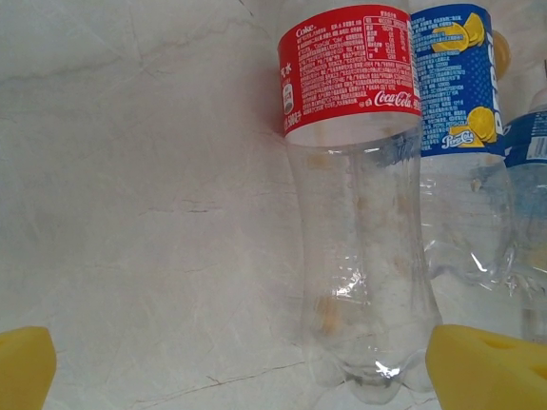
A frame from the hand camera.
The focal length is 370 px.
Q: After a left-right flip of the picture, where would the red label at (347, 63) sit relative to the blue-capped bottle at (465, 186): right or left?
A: right
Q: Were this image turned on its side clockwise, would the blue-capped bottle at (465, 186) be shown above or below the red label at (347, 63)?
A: below
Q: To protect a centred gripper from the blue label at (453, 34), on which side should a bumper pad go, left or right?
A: right
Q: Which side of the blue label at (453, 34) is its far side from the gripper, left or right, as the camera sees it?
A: right
